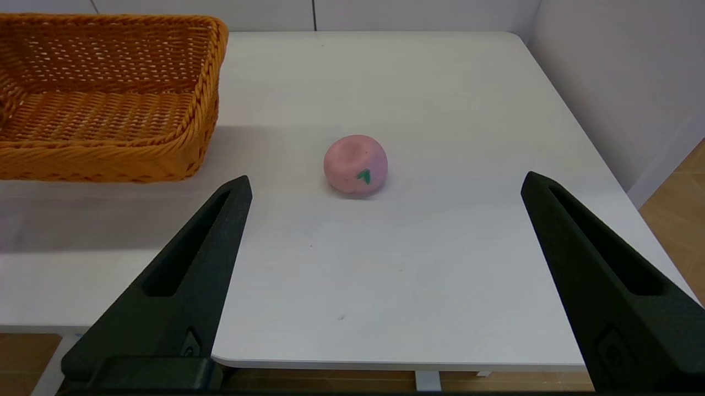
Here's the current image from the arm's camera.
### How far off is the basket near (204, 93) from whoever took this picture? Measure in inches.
13.5

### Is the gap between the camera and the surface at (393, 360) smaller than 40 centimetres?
yes

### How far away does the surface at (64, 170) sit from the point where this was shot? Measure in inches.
12.5

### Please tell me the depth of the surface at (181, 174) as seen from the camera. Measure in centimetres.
34.0

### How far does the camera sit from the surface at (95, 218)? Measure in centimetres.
36.7

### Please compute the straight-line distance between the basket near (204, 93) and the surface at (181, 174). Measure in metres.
0.082

